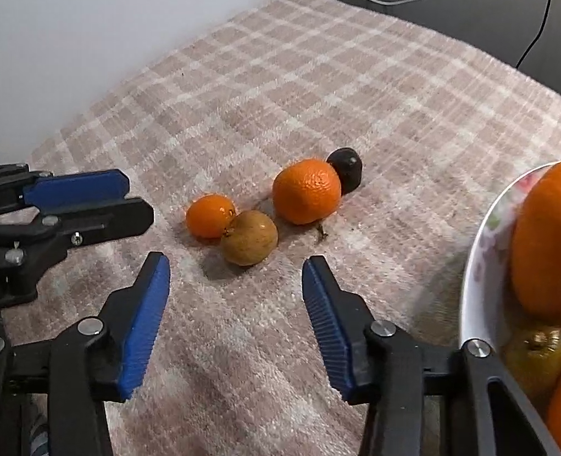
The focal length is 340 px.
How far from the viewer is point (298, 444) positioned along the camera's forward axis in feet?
0.41

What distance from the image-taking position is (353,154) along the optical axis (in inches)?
7.48

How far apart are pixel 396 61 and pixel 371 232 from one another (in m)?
0.17

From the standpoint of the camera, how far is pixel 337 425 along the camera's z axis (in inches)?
5.02

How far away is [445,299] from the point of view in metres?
0.15

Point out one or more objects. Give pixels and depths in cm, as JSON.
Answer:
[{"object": "mandarin", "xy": [305, 191], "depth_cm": 16.7}, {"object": "white bowl", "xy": [476, 286], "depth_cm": 12.4}, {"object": "dark fruit", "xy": [344, 169], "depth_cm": 18.8}, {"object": "brown-green fruit", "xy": [249, 238], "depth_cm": 16.4}]

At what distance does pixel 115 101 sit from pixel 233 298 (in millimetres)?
241

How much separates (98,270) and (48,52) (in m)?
0.24

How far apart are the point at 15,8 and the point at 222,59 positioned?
0.22m

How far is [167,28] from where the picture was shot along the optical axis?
0.32 metres

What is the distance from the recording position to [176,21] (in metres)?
0.31

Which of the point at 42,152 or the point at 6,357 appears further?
the point at 42,152

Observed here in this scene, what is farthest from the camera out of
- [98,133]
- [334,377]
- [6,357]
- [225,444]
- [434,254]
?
[98,133]

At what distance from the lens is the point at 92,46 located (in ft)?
0.90

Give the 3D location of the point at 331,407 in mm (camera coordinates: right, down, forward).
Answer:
(24, 79, 133)

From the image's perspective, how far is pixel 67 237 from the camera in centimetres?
11.4

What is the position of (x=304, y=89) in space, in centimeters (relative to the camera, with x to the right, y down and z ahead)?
(2.1, -10.9, 25.3)

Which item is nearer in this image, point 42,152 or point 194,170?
point 194,170
